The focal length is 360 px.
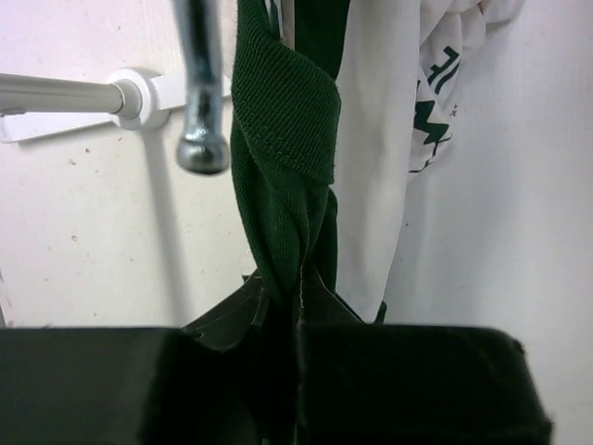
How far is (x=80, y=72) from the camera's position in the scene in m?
0.372

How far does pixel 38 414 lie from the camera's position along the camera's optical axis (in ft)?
0.098

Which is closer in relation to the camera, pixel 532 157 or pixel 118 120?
pixel 532 157

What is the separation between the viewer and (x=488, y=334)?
3.4 cm

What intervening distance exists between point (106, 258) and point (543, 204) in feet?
1.444

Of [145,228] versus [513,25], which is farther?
[145,228]

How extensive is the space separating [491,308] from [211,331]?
0.298 meters

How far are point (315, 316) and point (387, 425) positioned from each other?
0.057m

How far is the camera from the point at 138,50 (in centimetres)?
34.8

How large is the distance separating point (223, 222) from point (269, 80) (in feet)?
0.902

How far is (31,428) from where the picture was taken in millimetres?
29

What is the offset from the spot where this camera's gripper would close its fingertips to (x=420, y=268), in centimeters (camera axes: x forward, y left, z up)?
(16.6, -11.2, -1.9)

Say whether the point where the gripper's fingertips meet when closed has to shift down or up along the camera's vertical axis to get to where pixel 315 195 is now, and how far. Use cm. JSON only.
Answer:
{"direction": "up", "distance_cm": 2.6}

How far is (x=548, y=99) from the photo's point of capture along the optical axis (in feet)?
0.860

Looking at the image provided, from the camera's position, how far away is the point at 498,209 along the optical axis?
0.288 meters

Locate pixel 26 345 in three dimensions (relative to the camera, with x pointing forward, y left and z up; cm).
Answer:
(3.4, 2.6, -1.1)

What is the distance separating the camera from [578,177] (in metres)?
0.268

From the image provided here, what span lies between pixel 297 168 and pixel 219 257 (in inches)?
11.21

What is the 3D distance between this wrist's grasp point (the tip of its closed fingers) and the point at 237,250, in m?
0.223

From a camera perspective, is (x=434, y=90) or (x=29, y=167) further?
(x=29, y=167)

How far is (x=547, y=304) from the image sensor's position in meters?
0.293

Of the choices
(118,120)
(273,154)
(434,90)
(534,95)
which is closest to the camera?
(273,154)

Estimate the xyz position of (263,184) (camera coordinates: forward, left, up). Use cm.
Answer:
(11.0, 1.1, 1.3)

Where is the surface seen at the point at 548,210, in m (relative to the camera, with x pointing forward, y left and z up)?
(0.278, -0.194, 0.013)

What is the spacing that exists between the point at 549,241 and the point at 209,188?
300mm

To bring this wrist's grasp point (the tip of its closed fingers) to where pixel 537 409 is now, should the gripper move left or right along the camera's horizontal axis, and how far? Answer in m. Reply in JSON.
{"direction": "right", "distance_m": 0.026}

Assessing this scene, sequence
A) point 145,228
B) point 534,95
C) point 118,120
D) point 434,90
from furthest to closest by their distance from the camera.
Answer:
point 145,228, point 118,120, point 534,95, point 434,90
